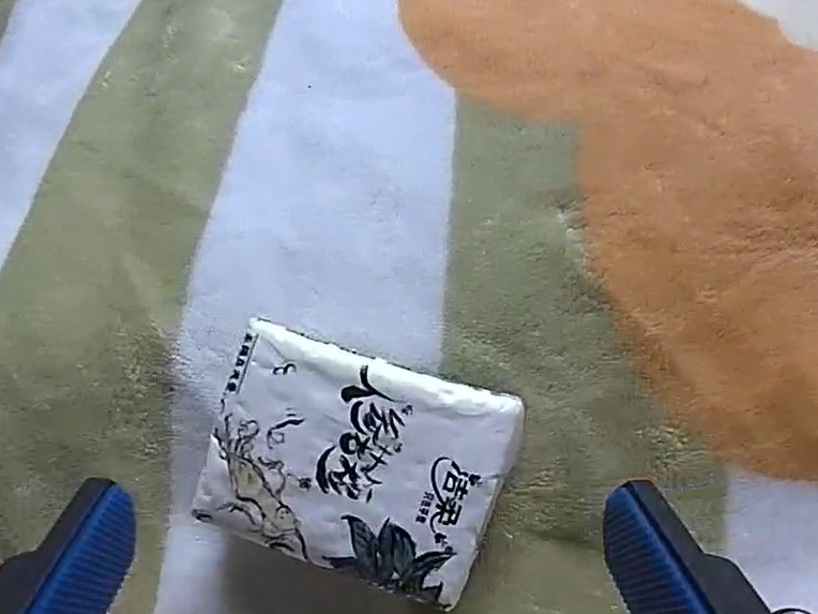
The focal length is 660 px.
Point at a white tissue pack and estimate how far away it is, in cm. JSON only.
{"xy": [360, 465], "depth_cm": 13.0}
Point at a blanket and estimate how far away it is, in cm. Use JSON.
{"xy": [752, 107], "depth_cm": 15.4}
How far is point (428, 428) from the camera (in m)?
0.130
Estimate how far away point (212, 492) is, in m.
0.136
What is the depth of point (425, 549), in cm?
12.7
